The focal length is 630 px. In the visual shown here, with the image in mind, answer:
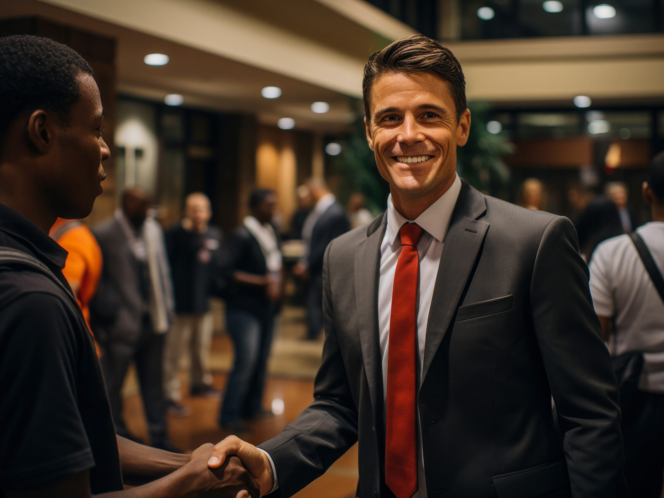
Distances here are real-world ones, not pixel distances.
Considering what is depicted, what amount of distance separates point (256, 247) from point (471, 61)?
22.2 ft

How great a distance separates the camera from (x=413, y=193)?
1657 mm

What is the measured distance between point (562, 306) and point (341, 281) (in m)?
0.62

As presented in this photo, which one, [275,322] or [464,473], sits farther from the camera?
[275,322]

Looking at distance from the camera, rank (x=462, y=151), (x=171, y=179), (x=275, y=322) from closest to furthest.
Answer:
(x=275, y=322) < (x=462, y=151) < (x=171, y=179)

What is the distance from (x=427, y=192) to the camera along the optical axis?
165cm

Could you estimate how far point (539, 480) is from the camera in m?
1.50

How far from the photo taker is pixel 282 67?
7644mm

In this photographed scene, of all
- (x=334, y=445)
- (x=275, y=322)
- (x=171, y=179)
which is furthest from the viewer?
(x=171, y=179)

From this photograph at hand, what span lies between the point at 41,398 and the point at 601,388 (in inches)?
46.8

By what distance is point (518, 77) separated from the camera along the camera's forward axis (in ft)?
34.3

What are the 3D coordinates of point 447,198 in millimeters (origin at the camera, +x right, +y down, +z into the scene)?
(314, -136, 1708)

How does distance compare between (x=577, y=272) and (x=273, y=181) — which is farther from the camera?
(x=273, y=181)

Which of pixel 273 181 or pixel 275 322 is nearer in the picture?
pixel 275 322

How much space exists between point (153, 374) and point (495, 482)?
3.86m

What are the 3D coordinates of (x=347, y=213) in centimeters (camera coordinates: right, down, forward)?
(22, -50, 880)

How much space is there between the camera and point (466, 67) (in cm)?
1076

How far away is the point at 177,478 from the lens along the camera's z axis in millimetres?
1357

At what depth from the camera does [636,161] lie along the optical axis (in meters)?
11.2

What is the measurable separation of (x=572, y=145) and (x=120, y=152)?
25.2ft

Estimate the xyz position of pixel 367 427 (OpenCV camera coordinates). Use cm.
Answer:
(9, 47, 166)

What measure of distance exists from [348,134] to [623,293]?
39.0ft

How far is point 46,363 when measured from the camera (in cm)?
97
